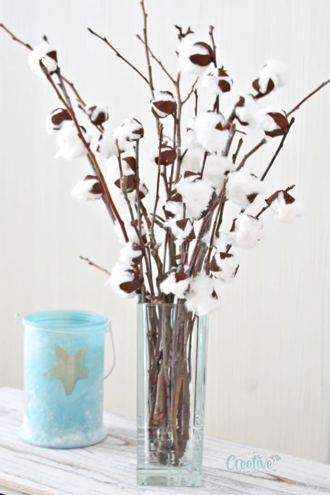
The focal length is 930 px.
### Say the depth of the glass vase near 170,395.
50.0 inches.

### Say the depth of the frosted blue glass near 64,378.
55.1 inches.

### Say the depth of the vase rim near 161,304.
49.6 inches.

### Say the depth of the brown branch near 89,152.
50.7 inches.

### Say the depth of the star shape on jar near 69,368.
55.1 inches.

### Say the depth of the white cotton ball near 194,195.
46.6 inches.

